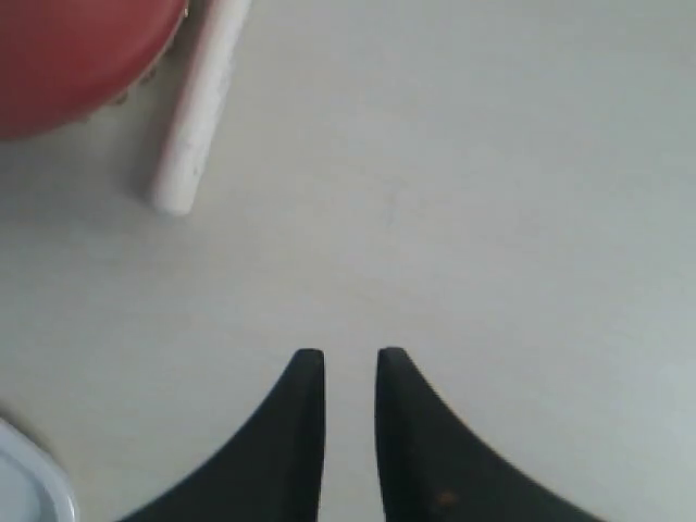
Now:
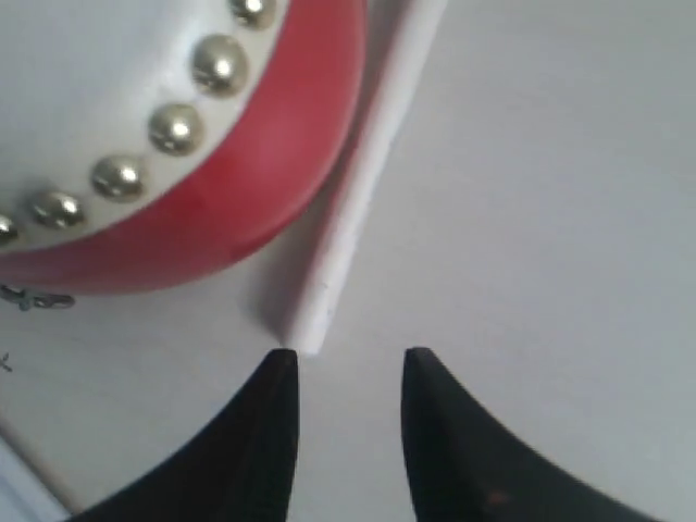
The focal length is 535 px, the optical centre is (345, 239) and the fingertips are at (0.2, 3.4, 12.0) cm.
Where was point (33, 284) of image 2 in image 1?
out of view
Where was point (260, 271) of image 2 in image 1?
[125, 131]
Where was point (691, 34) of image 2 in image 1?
out of view
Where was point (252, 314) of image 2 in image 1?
[117, 179]
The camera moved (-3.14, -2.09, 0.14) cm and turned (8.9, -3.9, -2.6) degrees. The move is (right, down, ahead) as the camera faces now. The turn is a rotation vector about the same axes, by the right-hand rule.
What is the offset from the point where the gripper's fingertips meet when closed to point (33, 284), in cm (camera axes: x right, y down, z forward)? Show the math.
Match in image 1: out of view, so can't triangulate
Estimated depth ≈ 11.0 cm
Right of the camera = (x − centre x) × depth / focal length = (33 − 345) × 11.0 / 535 = -6.4 cm
Down from the camera = (y − centre y) × depth / focal length = (284 − 239) × 11.0 / 535 = 0.9 cm
From the fingertips = (right, down, depth) − fingertips = (-6.4, 0.9, 11.0) − (0.2, 3.4, 12.0) = (-6.6, -2.5, -1.0) cm
Between the fingers? no
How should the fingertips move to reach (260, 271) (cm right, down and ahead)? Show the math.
Match in image 1: (125, 131)
Lens distortion: small
With the camera's turn undone = (125, 131) rotated by (-8.9, 3.9, 2.6) degrees = (173, 209)
Disparity in x = 173 − 260 = -87 px
Pixels from centre = 173 − 345 = -172 px
Depth = (focal length × move right − pixels from centre × move ahead) / disparity = (535 × (-3.14) − (-172) × 0.14) / (-87) = (-1679.9 − (-24.08)) / (-87) = -1655.82 / (-87) = 19.0 cm
Right of the camera = (x − centre x) × depth / focal length = (260 − 345) × 19.0 / 535 = -3.0 cm
Down from the camera = (y − centre y) × depth / focal length = (271 − 239) × 19.0 / 535 = 1.1 cm
From the fingertips = (right, down, depth) − fingertips = (-3.0, 1.1, 19.0) − (0.2, 3.4, 12.0) = (-3.2, -2.3, 7.0) cm
Between the fingers? no
